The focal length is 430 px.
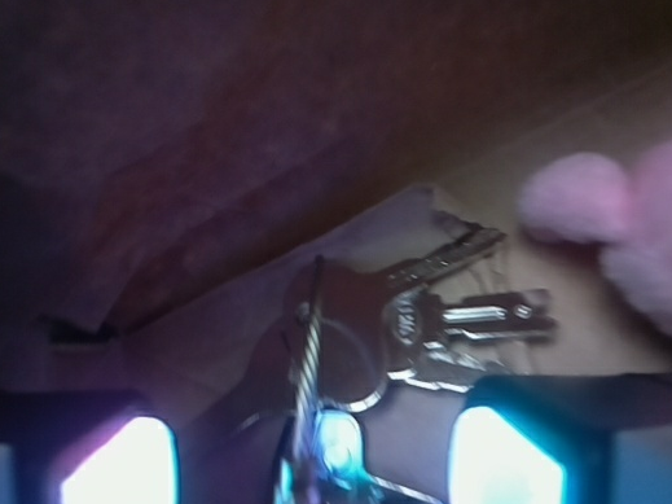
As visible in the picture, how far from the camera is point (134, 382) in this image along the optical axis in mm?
103

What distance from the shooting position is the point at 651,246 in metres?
0.07

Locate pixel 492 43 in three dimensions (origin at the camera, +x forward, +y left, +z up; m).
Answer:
(0.105, -0.038, 0.050)

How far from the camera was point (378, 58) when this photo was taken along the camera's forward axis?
101mm

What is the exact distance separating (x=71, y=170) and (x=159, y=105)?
0.02 metres

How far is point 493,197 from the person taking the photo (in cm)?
10.4

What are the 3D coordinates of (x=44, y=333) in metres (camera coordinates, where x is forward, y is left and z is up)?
(0.081, 0.060, -0.017)

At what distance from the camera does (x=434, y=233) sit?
0.10m

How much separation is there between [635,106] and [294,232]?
3.45 inches

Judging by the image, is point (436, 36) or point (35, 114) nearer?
point (35, 114)

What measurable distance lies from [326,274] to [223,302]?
0.095ft

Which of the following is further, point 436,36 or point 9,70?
point 436,36

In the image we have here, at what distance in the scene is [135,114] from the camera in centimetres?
7.6

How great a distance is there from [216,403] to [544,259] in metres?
0.08

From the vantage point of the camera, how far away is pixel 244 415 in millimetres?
93

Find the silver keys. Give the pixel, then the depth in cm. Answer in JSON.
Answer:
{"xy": [396, 340], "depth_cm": 8.9}

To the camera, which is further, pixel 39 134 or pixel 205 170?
pixel 205 170

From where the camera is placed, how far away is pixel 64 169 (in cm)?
7.1
